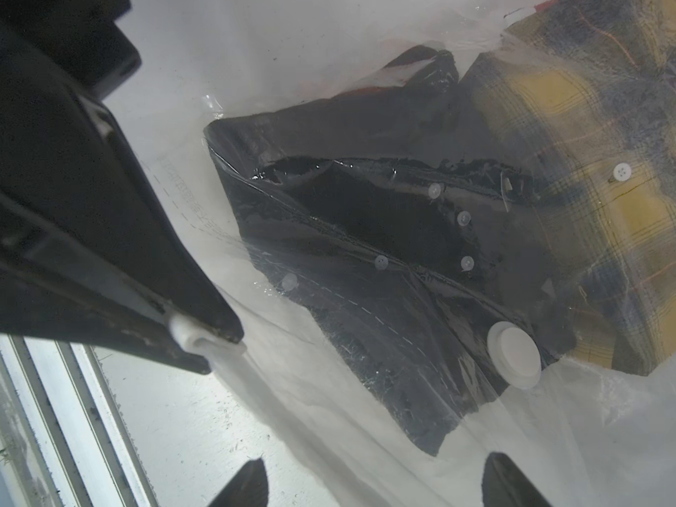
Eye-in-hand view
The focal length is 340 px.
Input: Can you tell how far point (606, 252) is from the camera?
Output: 23.9 centimetres
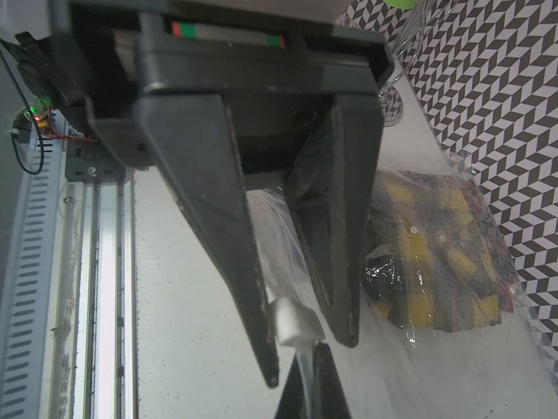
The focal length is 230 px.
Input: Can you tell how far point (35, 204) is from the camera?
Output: 32.9 centimetres
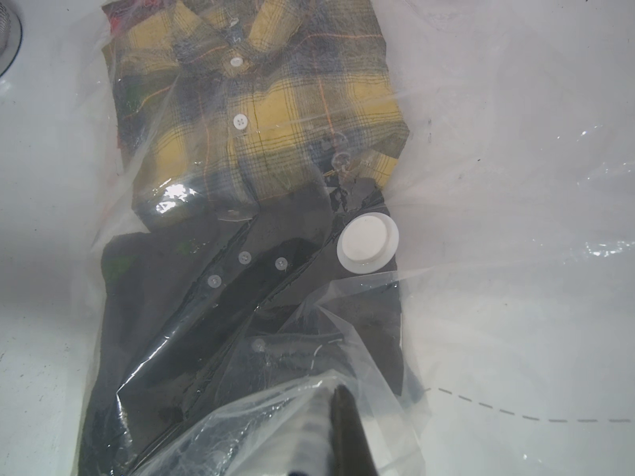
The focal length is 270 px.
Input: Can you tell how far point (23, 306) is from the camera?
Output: 27.6 centimetres
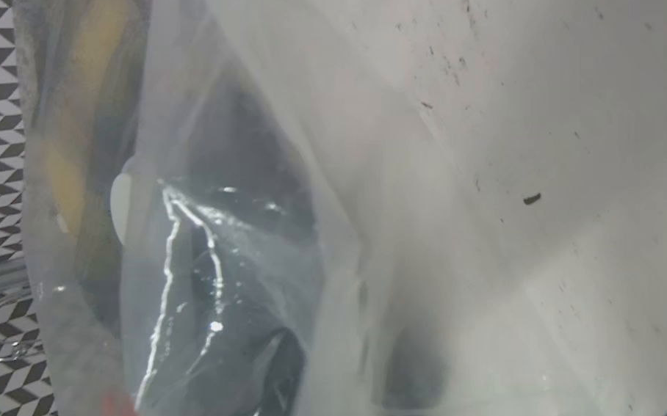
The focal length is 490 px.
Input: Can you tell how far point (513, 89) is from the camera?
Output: 11.3 centimetres
